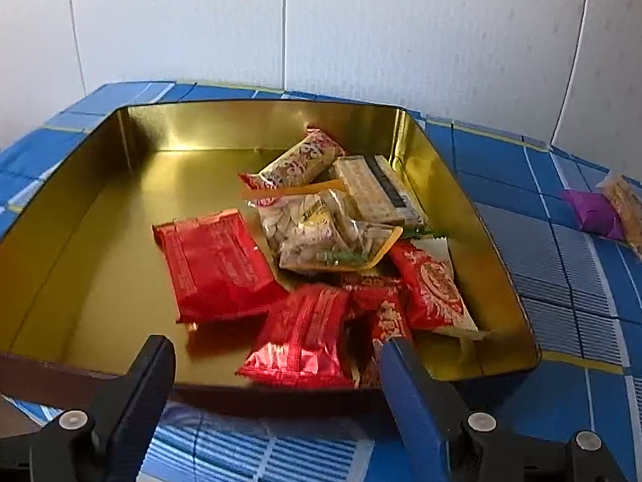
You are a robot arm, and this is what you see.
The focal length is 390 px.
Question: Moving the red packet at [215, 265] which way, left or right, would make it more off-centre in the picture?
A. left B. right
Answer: A. left

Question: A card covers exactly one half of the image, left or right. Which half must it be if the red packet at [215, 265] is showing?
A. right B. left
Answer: A. right

